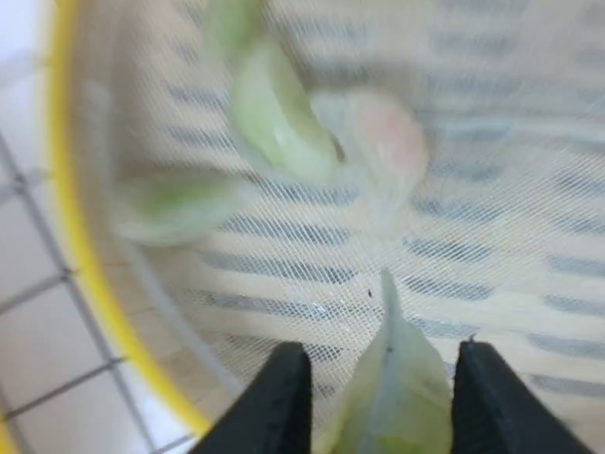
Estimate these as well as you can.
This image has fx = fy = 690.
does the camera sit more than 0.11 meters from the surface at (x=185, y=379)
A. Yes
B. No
A.

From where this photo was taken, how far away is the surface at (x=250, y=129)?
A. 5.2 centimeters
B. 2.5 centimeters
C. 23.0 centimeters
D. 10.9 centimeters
C.

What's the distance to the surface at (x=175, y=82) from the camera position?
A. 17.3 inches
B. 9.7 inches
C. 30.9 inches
B.

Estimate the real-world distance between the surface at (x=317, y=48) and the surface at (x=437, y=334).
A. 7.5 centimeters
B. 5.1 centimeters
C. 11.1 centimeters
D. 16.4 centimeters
C.

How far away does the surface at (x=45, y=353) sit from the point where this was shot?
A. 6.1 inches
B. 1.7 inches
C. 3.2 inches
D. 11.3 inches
D.

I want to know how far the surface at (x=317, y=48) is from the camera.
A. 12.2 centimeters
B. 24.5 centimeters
B.

